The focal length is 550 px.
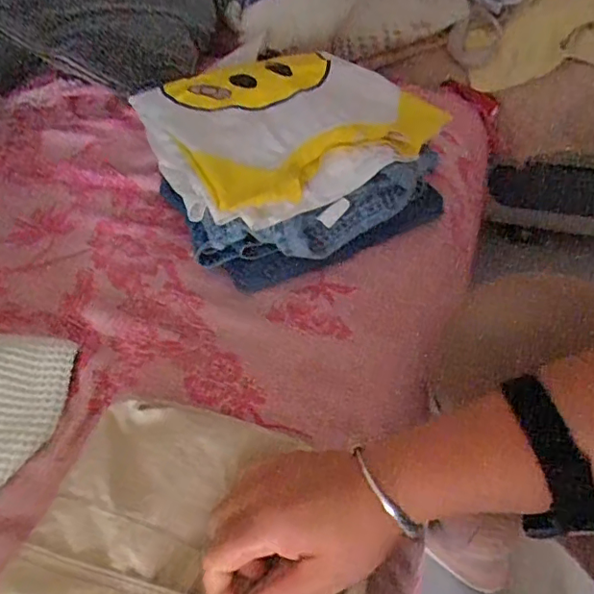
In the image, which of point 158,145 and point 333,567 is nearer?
point 333,567

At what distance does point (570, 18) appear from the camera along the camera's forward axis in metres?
0.849

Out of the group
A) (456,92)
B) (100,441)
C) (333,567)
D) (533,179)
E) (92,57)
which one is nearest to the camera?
(333,567)

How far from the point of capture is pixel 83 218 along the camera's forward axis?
61.7 cm

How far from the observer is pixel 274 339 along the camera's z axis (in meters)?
0.487

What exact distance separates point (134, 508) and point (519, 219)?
81.3 centimetres

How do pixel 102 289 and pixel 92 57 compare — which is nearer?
pixel 102 289

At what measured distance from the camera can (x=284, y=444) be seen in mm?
400

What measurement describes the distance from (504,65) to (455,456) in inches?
24.90

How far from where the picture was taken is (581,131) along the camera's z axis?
0.775 m

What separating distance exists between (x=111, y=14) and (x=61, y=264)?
0.346 m

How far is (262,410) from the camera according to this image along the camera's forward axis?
1.456ft

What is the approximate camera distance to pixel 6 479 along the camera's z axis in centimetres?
42.0

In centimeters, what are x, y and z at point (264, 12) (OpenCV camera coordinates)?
(-4.6, -40.4, 77.7)

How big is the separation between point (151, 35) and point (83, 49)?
0.088 meters

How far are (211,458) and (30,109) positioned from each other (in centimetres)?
60.1

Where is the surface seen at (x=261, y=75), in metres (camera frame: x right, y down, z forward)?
(-0.038, -0.242, 0.599)

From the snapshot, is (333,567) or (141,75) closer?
(333,567)

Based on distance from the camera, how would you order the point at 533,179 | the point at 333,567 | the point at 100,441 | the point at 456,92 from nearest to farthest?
the point at 333,567 → the point at 100,441 → the point at 456,92 → the point at 533,179

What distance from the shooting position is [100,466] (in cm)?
38.4

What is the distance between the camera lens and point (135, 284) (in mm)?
542

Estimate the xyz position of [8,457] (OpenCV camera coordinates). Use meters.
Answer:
(-0.222, 0.123, 0.421)

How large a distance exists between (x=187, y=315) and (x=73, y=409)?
0.127 metres
